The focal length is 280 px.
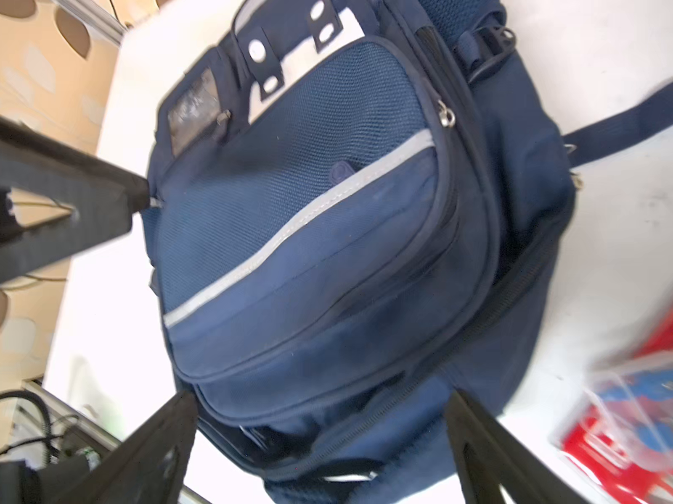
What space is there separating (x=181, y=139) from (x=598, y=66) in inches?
13.49

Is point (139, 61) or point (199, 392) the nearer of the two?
point (199, 392)

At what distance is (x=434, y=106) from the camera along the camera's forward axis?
148mm

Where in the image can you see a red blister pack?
(658, 419)

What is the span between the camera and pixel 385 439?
0.571ft

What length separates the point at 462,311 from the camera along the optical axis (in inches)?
6.00

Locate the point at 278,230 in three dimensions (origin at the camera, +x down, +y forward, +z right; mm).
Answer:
(-13, 171, -36)

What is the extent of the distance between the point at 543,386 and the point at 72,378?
61.3 centimetres

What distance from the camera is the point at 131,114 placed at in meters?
0.491

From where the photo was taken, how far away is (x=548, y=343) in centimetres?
19.5

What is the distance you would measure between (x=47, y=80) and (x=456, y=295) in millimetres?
809

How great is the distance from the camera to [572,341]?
0.624 feet

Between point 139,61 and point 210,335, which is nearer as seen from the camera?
point 210,335

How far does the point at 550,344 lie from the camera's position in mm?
194

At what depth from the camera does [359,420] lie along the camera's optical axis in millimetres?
164

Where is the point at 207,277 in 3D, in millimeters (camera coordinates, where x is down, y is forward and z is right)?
(17, 195, -92)

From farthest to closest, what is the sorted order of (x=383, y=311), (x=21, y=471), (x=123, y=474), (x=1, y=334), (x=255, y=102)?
(x=1, y=334) > (x=21, y=471) > (x=255, y=102) > (x=383, y=311) > (x=123, y=474)

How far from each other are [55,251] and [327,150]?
137mm
